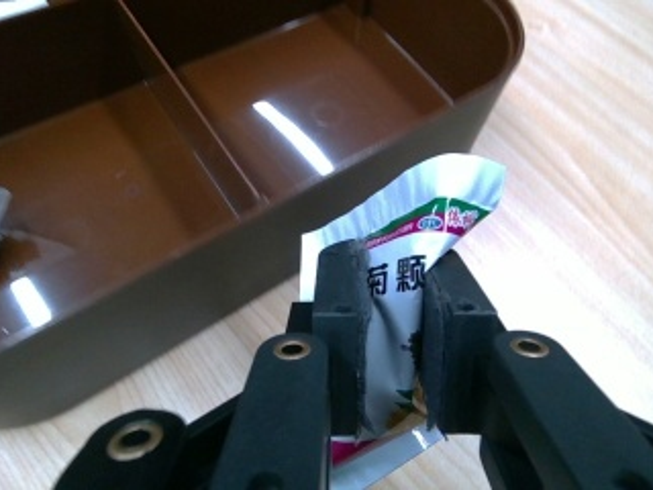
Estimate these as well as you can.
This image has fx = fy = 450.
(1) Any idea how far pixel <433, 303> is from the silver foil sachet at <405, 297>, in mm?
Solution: 9 millimeters.
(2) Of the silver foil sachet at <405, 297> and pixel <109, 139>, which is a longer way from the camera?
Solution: Pixel <109, 139>.
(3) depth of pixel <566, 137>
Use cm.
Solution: 22.4 centimeters.
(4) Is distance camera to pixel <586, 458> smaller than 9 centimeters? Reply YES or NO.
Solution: YES.
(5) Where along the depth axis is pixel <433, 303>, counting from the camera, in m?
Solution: 0.080 meters.
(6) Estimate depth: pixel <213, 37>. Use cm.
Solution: 22.2 centimeters.
